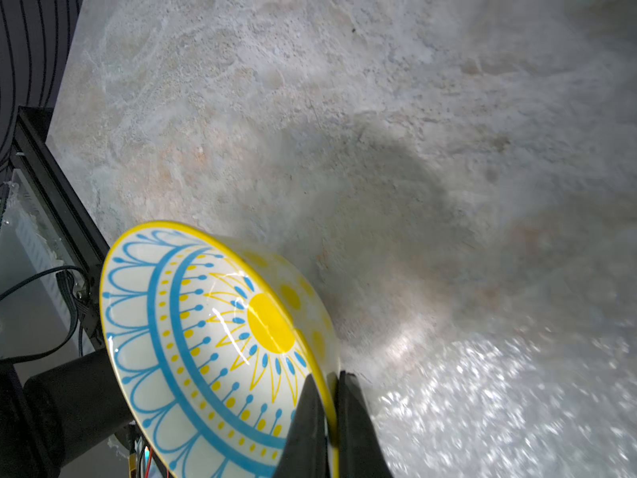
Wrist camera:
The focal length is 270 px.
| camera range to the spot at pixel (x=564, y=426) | 11 cm |
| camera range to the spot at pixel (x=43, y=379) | 20 cm |
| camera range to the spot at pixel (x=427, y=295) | 13 cm |
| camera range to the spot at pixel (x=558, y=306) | 11 cm |
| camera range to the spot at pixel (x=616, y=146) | 10 cm |
